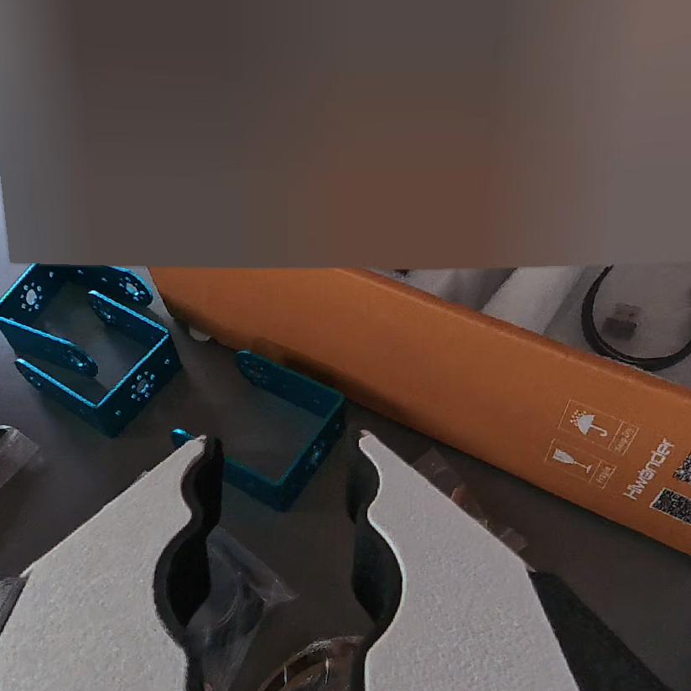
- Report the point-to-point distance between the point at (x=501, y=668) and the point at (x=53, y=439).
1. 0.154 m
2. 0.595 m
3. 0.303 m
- 3
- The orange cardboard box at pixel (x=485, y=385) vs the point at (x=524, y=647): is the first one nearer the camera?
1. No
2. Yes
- 1
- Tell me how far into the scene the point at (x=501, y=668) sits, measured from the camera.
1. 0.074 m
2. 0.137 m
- 1
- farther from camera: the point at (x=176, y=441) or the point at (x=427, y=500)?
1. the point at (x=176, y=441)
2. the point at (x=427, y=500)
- 1
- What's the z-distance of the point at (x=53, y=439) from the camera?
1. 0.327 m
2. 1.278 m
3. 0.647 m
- 1
